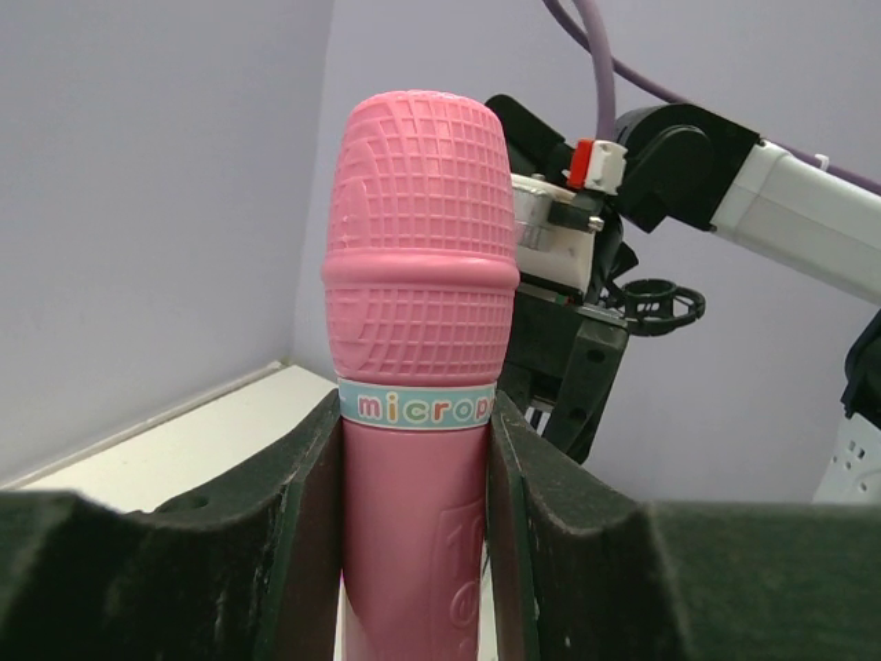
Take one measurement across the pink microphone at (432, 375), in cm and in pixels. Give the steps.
Real size ≈ 3.4 cm
Edge pixels: (339, 375), (497, 375)
Apparent size = 497 - 339 = 158 px
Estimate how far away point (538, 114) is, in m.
0.713
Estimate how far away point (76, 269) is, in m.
0.579
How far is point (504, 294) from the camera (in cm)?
11.6
